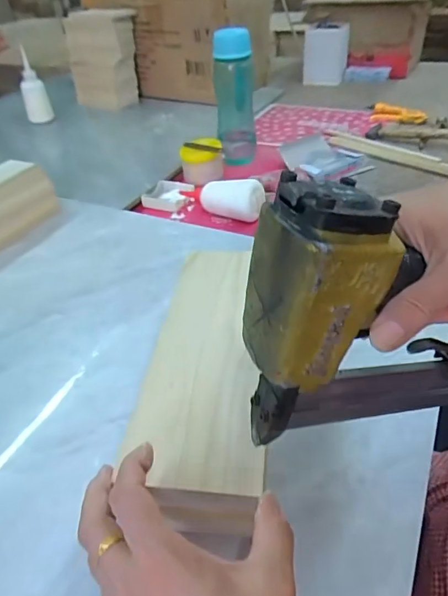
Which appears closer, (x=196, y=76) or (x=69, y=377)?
(x=69, y=377)

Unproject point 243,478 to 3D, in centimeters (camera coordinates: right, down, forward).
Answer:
(1.3, 11.7, 28.2)

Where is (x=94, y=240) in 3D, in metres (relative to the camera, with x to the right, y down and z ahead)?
(-0.194, -0.085, 0.653)

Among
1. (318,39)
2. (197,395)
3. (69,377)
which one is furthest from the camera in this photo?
(318,39)

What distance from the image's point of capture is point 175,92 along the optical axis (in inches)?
47.69

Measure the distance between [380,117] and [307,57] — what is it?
41.4 cm

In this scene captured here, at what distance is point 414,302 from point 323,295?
0.06 m

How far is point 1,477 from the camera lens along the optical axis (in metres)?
0.36

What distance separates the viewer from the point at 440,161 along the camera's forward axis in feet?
2.71

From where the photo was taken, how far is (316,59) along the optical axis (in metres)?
1.30

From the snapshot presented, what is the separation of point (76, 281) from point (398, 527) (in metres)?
0.45

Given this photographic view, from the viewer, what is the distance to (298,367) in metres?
0.23

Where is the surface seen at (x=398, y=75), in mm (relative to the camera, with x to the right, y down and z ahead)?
(519, -666, 1306)

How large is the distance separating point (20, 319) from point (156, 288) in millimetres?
161

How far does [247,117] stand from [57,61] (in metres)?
1.13

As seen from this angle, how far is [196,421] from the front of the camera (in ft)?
1.09

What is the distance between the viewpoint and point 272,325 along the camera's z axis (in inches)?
8.71

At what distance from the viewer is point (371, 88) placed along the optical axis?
1.32 m

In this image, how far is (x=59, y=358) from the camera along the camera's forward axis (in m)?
0.47

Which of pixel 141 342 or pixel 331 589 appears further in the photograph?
pixel 141 342

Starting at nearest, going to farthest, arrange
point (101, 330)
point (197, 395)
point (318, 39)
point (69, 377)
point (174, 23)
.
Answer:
point (197, 395)
point (69, 377)
point (101, 330)
point (174, 23)
point (318, 39)

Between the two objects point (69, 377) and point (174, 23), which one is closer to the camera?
point (69, 377)

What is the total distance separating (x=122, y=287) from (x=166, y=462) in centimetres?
30.1
